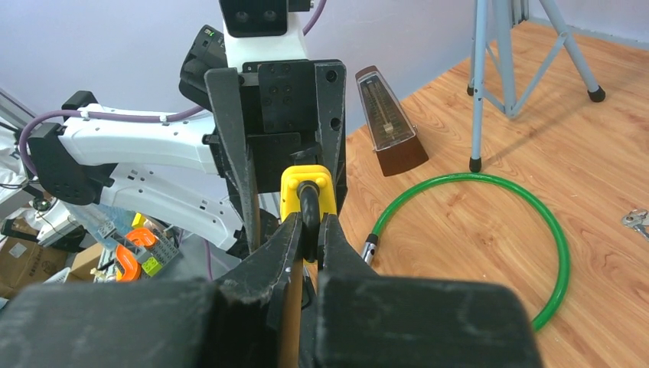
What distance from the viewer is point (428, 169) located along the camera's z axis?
61.8 cm

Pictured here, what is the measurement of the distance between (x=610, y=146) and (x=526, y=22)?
1.400ft

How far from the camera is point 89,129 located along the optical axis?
14.62 inches

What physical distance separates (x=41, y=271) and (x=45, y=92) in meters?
2.642

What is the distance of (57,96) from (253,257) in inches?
28.96

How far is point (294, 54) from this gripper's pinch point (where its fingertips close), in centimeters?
13.9

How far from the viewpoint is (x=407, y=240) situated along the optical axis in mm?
543

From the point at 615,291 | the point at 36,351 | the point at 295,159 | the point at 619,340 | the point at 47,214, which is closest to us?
the point at 36,351

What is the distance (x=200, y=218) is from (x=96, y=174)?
0.144 m

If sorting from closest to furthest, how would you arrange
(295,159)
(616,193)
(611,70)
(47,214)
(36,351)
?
(36,351)
(295,159)
(616,193)
(611,70)
(47,214)

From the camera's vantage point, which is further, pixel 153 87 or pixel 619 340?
pixel 153 87

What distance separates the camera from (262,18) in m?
0.218

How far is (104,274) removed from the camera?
88.8 cm

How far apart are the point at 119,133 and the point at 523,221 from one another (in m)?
0.546

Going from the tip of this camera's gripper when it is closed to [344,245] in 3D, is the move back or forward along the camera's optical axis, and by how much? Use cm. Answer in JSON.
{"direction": "back", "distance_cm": 4.7}

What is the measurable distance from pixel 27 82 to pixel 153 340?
0.787m

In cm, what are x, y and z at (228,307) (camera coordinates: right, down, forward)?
(-1.2, 1.6, 4.2)

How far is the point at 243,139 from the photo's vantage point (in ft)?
0.696

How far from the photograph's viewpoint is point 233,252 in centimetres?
51.6

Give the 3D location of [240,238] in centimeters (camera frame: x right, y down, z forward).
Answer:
(-12.3, 8.6, 50.2)

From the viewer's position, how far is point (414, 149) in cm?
61.5

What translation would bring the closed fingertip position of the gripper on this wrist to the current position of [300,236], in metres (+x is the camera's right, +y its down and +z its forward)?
(-0.001, 0.001, -0.036)

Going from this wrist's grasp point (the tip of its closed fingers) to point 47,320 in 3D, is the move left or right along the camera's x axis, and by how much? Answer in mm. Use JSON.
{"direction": "left", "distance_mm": 21}

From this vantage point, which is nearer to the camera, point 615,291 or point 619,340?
point 619,340

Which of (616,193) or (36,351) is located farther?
(616,193)

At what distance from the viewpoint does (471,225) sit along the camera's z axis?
0.509 metres

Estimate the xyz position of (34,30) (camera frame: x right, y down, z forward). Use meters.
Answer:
(-0.486, -0.257, 0.553)
